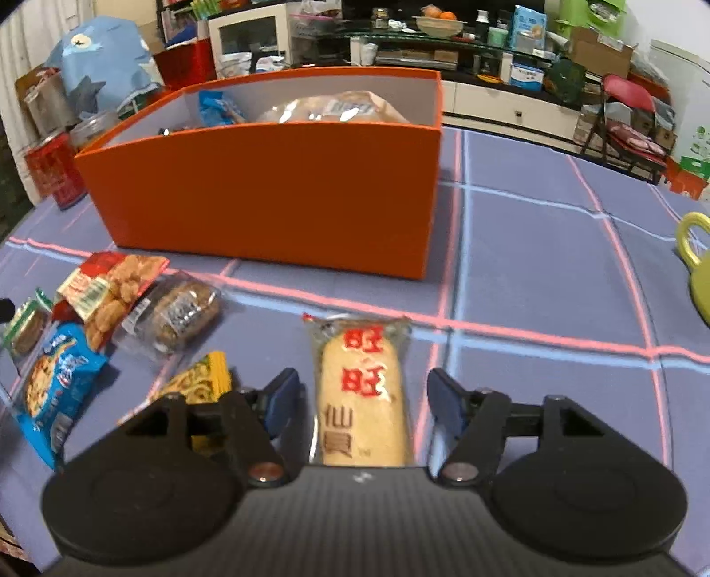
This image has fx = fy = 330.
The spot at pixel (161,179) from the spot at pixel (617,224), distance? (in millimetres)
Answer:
408 millimetres
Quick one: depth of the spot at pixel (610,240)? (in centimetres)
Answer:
24.8 centimetres
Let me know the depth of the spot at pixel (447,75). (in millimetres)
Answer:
1154 millimetres
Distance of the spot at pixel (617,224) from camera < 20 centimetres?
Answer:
no
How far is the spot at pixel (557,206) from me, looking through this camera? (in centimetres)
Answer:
28.0 centimetres
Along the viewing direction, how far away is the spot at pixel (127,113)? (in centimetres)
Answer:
96.9 centimetres
